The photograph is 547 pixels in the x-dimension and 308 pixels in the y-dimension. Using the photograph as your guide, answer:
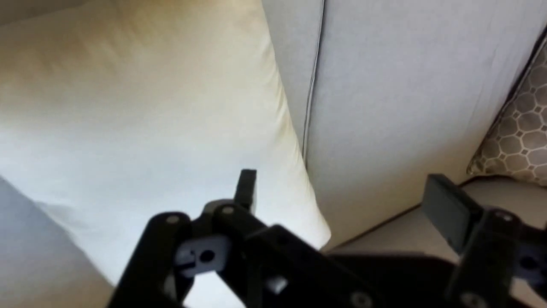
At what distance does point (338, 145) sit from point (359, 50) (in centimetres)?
15.3

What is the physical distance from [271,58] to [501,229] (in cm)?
20.1

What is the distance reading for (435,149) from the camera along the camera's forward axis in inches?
27.43

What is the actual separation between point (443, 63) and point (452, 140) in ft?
0.696

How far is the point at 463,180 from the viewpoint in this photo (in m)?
0.833

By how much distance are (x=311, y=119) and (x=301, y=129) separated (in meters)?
0.022

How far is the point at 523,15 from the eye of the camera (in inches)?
26.27

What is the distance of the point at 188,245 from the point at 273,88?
18.6 centimetres

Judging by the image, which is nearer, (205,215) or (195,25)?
(205,215)

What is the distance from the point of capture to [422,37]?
532mm

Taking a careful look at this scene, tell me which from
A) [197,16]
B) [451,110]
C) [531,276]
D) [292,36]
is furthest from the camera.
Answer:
[451,110]

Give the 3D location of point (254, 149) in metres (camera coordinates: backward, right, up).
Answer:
(-0.292, -0.020, 0.005)

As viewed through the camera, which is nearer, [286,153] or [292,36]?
[286,153]

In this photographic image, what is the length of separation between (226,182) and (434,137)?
0.542 m

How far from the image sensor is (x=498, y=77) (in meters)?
0.718

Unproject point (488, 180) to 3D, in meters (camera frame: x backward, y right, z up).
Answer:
(-0.836, 0.564, -0.068)

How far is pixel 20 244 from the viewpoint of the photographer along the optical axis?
32.7 cm

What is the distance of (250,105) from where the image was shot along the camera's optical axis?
0.273m

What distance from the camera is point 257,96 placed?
0.269 m

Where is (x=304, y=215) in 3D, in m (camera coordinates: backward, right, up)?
(-0.357, 0.032, -0.069)

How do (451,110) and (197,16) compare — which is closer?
(197,16)

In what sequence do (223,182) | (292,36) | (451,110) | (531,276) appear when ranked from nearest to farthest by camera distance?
(531,276) < (223,182) < (292,36) < (451,110)

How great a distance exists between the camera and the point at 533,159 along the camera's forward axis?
2.465ft
